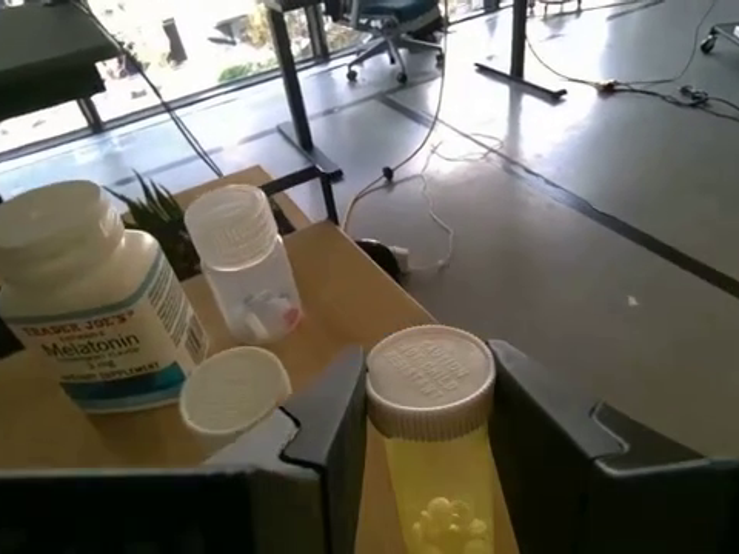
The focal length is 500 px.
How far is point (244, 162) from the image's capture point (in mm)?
2603

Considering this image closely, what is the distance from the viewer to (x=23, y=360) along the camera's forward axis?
0.229m

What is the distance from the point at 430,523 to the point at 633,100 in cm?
292.8

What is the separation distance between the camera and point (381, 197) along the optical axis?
2.147m

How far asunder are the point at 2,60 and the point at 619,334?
4.999 feet

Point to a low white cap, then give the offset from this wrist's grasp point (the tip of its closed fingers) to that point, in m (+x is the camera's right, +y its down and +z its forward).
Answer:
(233, 390), offset (-0.046, 0.009, 0.011)

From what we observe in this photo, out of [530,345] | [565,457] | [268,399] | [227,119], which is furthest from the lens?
[227,119]

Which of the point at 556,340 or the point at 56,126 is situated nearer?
the point at 556,340

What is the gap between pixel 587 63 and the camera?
2928mm

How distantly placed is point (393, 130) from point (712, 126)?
4.913ft

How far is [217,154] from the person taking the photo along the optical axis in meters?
2.712

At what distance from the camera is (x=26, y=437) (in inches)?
7.68

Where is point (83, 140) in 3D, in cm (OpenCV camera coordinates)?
(-177.1, -84.5, 311.4)

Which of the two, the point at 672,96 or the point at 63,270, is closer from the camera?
the point at 63,270

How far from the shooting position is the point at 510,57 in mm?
2905

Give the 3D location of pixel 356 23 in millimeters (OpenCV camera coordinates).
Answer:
(-78, -1523, 2990)

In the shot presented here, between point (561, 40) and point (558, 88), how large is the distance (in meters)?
0.782

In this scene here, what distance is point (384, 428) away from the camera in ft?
0.308

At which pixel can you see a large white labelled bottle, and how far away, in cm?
(88,299), 16.0 cm

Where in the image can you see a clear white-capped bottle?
[248, 265]
